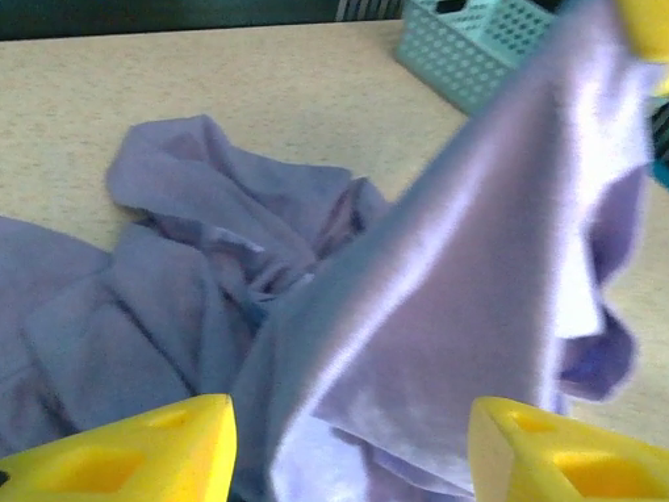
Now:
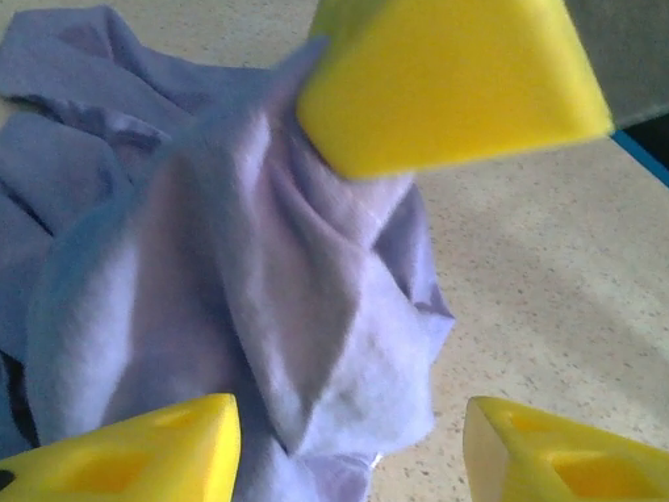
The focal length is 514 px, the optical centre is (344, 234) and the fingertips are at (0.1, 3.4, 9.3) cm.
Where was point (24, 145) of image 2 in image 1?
[133, 253]
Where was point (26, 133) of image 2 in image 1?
[135, 241]
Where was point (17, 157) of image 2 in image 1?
[127, 266]
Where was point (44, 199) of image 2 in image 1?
[148, 309]
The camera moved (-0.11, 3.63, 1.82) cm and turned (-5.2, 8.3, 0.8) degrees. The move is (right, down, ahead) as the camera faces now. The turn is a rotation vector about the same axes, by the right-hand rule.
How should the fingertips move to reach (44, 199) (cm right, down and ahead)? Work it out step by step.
Match in image 1: (148, 309)
Lens distortion: small
Corrected for the turn = (148, 309) rotated by (5.2, -8.3, -0.8) degrees = (60, 269)
Parallax in y = 269 - 199 = 70 px
Pixels from centre = 269 - 234 = 35 px
Depth = (focal length * move down - pixels from centre * move ahead) / parallax = (514 * 3.63 - 35 * 1.82) / 70 = (1865.82 - 63.7) / 70 = 1802.12 / 70 = 25.7 cm
Right of the camera ~ -15.2 cm
Down from the camera ~ -1.8 cm
Offset = (right, down, depth) - fingertips = (-15.2, -1.8, 25.7) - (0.1, 3.4, 9.3) = (-15.3, -5.2, 16.4) cm
Would the fingertips close on that exact spot? no
